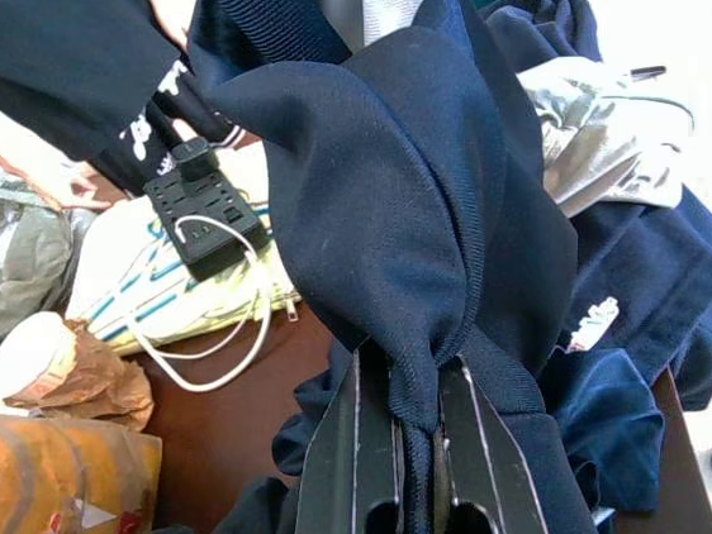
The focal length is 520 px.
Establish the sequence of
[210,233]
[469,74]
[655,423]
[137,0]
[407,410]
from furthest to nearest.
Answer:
[137,0]
[210,233]
[655,423]
[469,74]
[407,410]

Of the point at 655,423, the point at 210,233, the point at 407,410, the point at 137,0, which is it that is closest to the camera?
the point at 407,410

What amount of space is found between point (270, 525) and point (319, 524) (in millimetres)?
287

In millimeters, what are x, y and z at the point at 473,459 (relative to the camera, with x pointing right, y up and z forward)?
(16, -26, 68)

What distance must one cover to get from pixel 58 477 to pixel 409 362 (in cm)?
36.8

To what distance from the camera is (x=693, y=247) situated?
0.319 m

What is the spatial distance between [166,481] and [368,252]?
480 millimetres

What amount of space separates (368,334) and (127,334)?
1.831ft

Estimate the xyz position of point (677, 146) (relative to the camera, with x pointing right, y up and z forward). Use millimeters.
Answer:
(199, 75, 314)

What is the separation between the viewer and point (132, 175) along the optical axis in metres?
0.906

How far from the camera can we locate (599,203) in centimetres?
34.1

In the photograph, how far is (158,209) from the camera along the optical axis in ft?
1.954

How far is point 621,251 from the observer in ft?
1.093

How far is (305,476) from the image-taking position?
0.069m

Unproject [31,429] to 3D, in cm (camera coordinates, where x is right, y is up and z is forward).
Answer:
(-22.5, -11.3, 35.7)

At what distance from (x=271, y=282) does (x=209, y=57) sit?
0.402 meters

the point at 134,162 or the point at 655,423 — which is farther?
the point at 134,162

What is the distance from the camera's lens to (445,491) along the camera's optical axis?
6.7cm

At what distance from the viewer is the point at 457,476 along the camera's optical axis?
0.217ft

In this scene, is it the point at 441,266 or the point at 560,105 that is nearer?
the point at 441,266

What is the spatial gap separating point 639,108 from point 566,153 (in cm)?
5.0

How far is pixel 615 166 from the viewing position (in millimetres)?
327

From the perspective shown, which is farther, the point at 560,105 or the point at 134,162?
the point at 134,162
